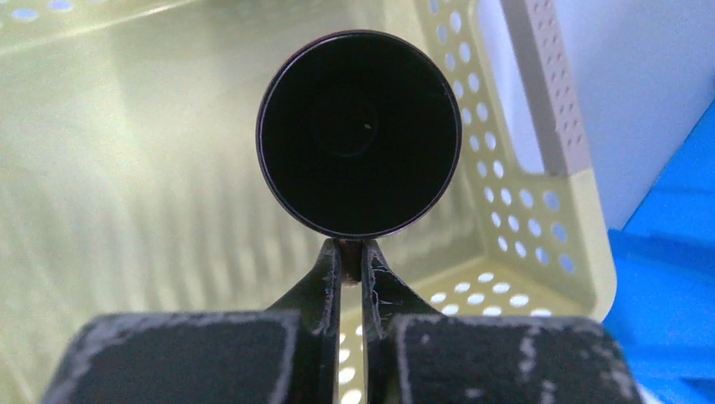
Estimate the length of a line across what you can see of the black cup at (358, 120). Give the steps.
Actual span ≈ 5.6 cm
Edges: (358, 30), (358, 238)
Apparent span = 238 − 30 = 208 px
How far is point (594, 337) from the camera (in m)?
0.03
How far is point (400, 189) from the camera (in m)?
0.12
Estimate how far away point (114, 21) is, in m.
0.18
